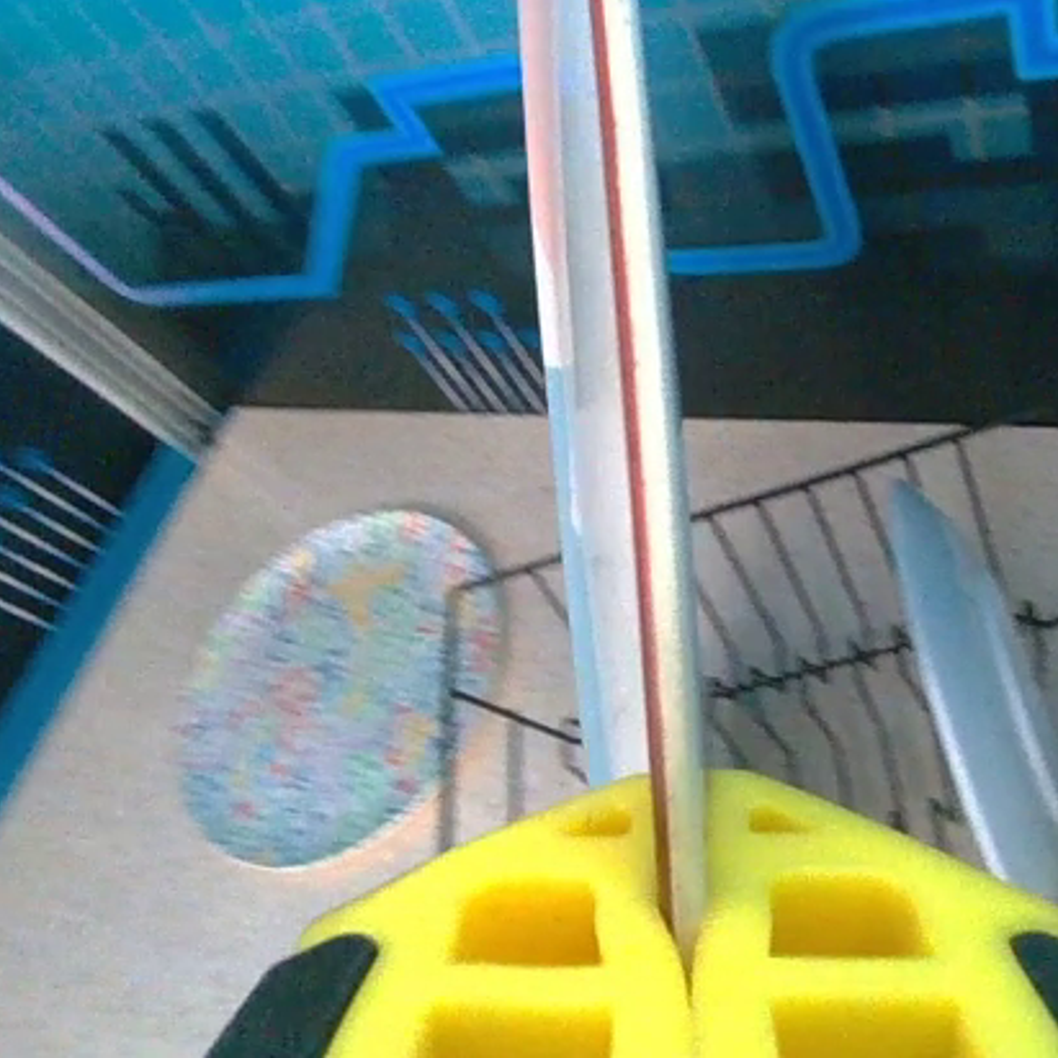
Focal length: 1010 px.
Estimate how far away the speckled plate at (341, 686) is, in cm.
68.9
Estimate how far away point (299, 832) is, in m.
0.626
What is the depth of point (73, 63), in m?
0.575
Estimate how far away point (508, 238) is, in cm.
59.9
